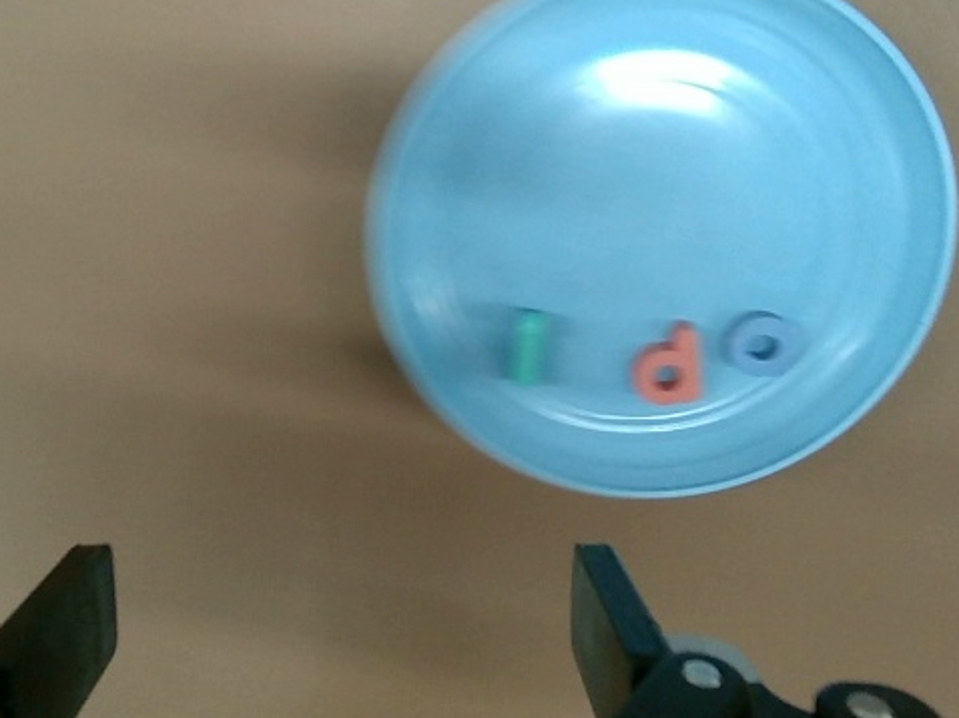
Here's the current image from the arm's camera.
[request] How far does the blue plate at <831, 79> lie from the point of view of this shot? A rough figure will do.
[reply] ~10 inches
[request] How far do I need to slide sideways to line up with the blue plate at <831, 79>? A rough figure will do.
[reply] 6 inches to the right
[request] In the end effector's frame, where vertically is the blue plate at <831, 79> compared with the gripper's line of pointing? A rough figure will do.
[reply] 5 inches up
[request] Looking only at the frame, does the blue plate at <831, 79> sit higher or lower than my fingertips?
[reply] higher
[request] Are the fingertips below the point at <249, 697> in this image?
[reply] no
